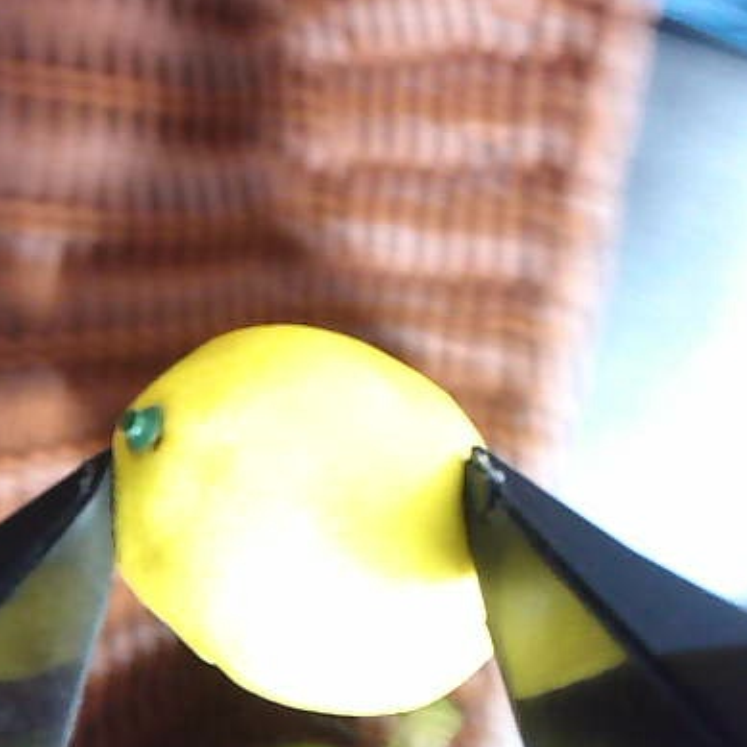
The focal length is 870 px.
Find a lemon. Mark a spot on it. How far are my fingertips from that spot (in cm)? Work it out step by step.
Where the fingertips would meet: at (290, 479), depth ≈ 13.3 cm
Lemon: at (290, 459), depth ≈ 12.0 cm
Forward = object depth − fingertip depth = 12.0 − 13.3 = -1.3 cm
Right of the fingertips ≈ 0.0 cm
Down from the fingertips ≈ -0.5 cm
Straight-line distance = √(forward² + right² + down²) = √((-1.3)² + 0.0² + (-0.5)²) = 1.4 cm
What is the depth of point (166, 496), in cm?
11.9
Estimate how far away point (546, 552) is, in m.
0.104
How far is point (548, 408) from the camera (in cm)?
16.6
